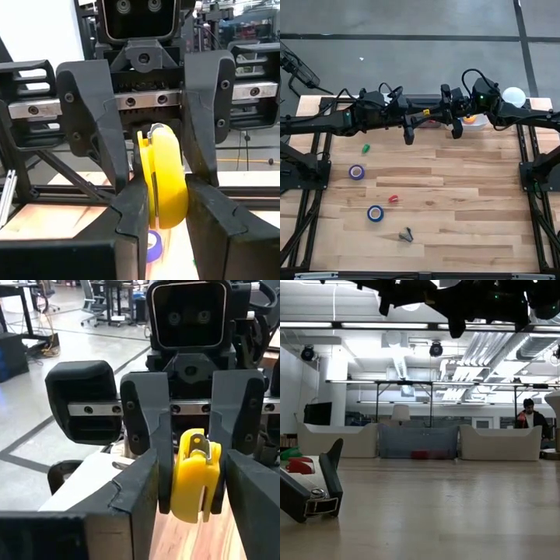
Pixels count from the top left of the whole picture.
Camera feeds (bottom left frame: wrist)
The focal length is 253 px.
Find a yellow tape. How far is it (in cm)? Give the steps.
Location: (193, 474)
Edges: (173, 473), (220, 478)
Span in pixels = sqrt((220 - 173)**2 + (478 - 473)**2) = 47 px
Real span ~ 1.8 cm
Depth = focal length * real span / span in pixels = 253 * 1.8 / 47 = 9.7 cm
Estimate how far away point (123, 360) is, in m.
4.02
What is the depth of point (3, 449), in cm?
207.7
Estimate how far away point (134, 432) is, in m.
0.16
